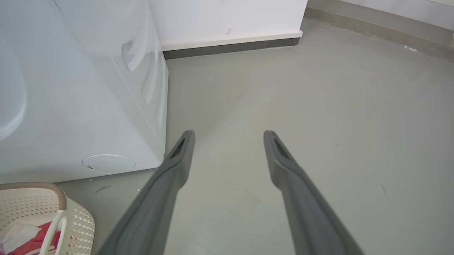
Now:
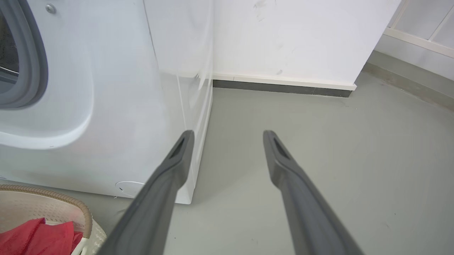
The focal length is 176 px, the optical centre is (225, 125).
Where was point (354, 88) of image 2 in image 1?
[300, 35]
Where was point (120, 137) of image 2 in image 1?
[63, 107]
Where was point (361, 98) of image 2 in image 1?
[309, 43]
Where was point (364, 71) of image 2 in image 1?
[309, 18]
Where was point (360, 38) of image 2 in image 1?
out of view
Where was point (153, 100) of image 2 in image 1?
[76, 58]
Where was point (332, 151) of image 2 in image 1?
[287, 95]
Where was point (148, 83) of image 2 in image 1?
[65, 40]
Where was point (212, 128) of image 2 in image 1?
[173, 98]
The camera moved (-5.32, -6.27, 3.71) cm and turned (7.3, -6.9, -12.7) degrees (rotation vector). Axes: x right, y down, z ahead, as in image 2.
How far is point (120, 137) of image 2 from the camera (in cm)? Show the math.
Match in image 1: (63, 107)
Lens distortion: too large to triangulate
Depth by eye ≈ 26.5 cm
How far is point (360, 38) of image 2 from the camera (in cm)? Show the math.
Match in image 1: out of view, so can't triangulate
Depth by eye ≈ 67.0 cm
